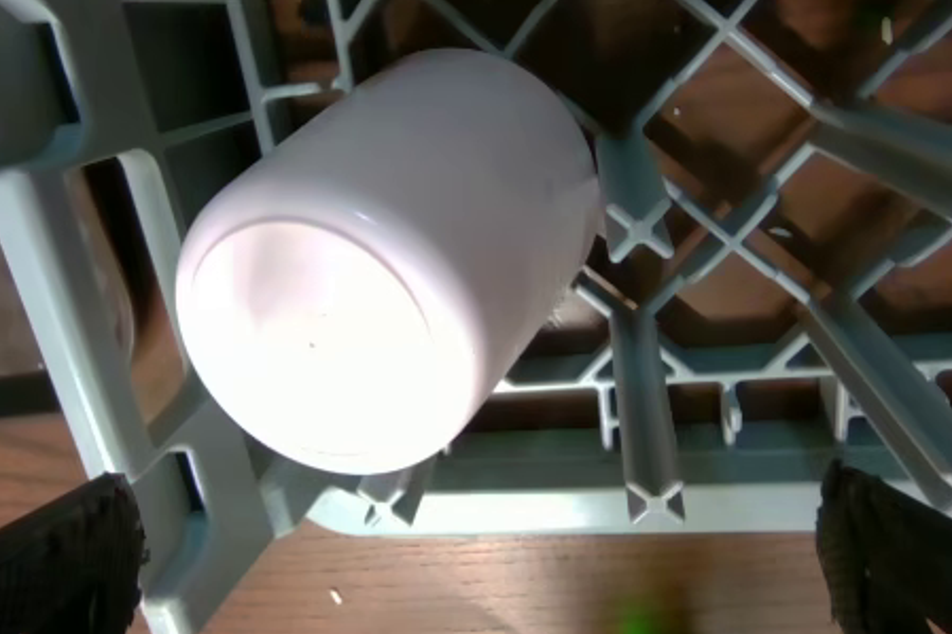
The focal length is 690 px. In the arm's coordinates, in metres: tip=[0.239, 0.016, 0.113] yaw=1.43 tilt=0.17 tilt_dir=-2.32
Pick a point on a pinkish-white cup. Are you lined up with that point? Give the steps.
Pinkish-white cup: pixel (386, 251)
Spot straight below the gripper: (525, 263)
Gap right in the picture ≈ -0.014 m
Gap up in the picture ≈ 0.035 m
Picture right, in the arm's axes = (cos(yaw), sin(yaw)) = (cos(1.43), sin(1.43)) = (0.140, 0.990)
Picture up, in the arm's axes = (-sin(yaw), cos(yaw)) = (-0.990, 0.140)
Move = gap right × picture right + gap up × picture up = -0.014 × (0.140, 0.990) + 0.035 × (-0.990, 0.140) = (-0.037, -0.009) m
Goal = tip + move = (0.239, 0.016) + (-0.037, -0.009) = (0.202, 0.007) m
Length of the move = √((-0.037)² + (-0.009)²) = 0.038 m
Lined up (within 0.02 m)? 0.038 ≥ 0.02, so no
